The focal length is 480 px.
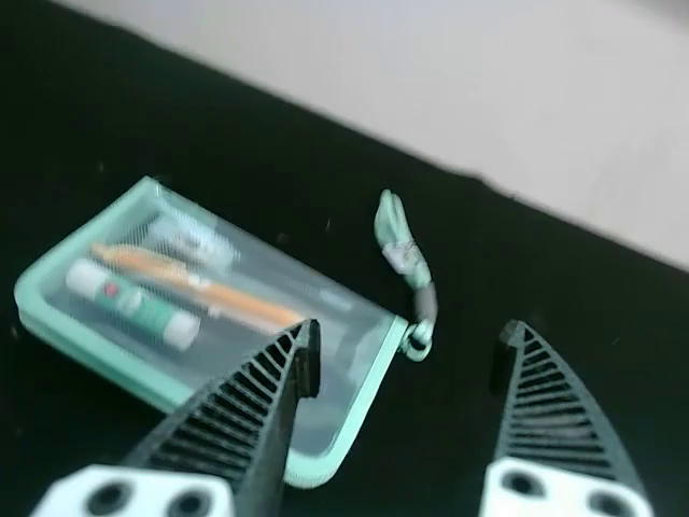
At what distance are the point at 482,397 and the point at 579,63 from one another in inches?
13.31

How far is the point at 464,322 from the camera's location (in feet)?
1.239

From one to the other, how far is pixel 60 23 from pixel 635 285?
624 millimetres

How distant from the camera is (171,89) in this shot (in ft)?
1.510

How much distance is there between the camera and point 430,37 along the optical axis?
0.459 m

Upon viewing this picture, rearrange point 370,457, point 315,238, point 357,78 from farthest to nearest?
point 357,78, point 315,238, point 370,457

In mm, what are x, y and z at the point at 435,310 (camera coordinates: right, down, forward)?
(61, 40, 373)

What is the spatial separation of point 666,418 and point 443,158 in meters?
0.317

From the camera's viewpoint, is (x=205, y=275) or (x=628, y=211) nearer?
(x=205, y=275)

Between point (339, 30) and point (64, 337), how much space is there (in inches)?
14.01

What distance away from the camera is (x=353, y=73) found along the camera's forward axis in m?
0.488

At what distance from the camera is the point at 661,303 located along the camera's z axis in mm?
477

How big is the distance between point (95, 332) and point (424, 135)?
1.222 ft

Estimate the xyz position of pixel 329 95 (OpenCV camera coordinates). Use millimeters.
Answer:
(-28, -170, 506)

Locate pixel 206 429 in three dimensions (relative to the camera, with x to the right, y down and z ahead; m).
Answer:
(-0.029, 0.033, 0.093)

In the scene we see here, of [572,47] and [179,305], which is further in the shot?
[572,47]

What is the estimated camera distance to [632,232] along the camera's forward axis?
0.564 meters

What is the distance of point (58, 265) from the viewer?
0.996ft

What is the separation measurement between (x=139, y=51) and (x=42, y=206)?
9.02 inches

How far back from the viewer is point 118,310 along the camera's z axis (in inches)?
11.72

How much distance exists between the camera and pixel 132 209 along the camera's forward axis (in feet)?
1.157

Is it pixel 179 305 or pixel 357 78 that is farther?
pixel 357 78

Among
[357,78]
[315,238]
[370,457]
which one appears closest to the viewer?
[370,457]
